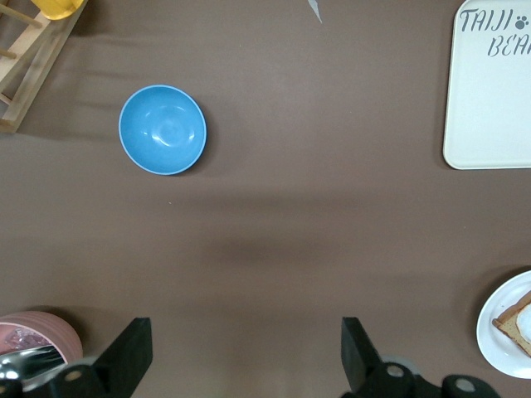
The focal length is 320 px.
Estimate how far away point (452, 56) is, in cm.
51.0
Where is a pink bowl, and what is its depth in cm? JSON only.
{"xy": [45, 323], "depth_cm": 56.1}
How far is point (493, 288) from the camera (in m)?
0.590
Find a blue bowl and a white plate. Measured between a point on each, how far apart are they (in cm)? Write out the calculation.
Blue bowl: pixel (161, 124), depth ≈ 53.0 cm
White plate: pixel (499, 348), depth ≈ 59.7 cm
Gap in the image plane ≈ 72.9 cm
Depth gap = 59.7 − 53.0 = 6.7 cm
Total distance = √(gap in the image plane² + depth gap²) = √(72.9² + 6.7²) = 73.2 cm
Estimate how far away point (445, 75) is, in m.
0.518
